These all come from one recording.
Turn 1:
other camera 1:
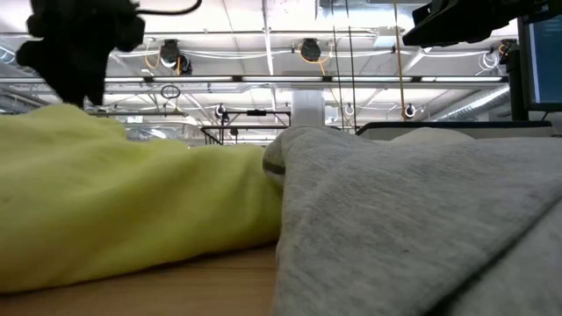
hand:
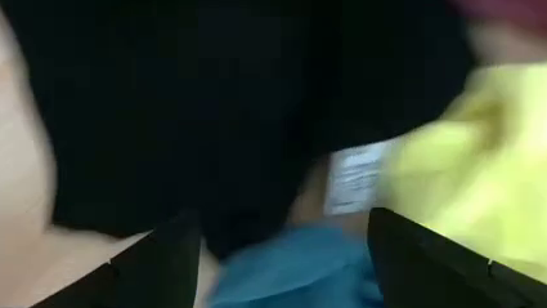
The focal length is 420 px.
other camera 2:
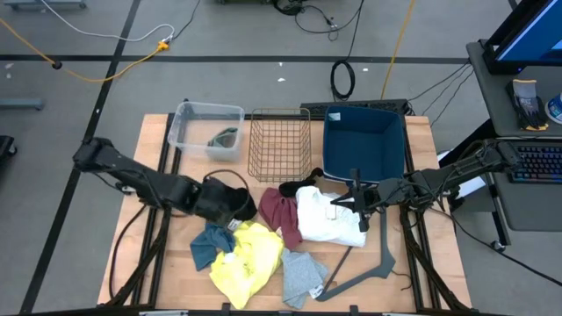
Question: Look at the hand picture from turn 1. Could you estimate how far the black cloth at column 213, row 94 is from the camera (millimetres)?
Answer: About 210 millimeters.

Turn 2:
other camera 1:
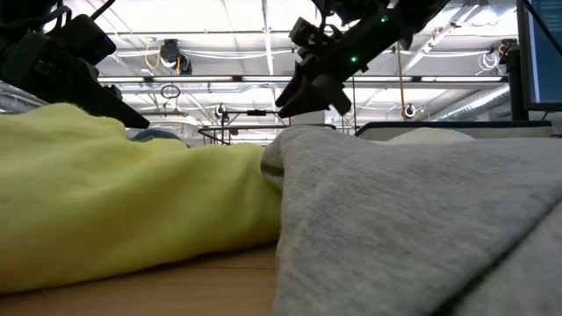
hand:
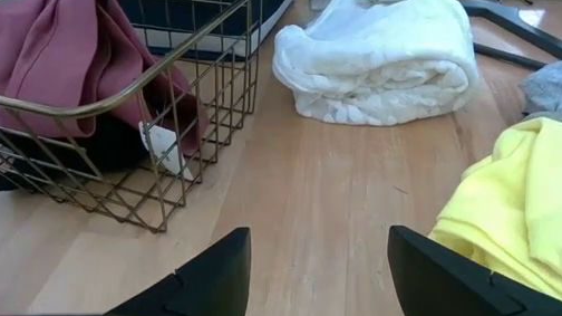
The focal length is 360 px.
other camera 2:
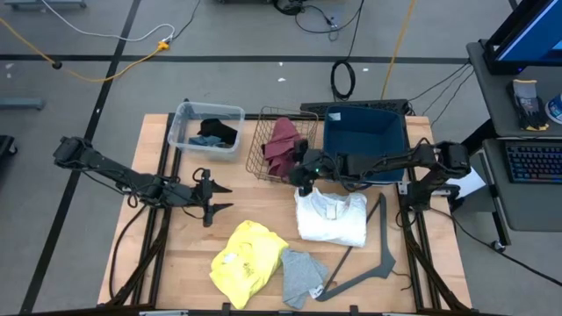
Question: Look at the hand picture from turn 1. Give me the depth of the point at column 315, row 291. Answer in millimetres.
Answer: That's 179 millimeters.

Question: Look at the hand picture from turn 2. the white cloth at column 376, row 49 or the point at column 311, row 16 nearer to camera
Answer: The white cloth at column 376, row 49 is the nearer one.

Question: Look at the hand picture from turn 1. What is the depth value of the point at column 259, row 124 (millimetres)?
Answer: I'd say 214 millimeters.

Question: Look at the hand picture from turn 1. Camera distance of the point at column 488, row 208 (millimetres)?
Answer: 187 millimeters, roughly.

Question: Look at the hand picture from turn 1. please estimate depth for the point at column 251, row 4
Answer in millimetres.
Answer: About 206 millimeters.

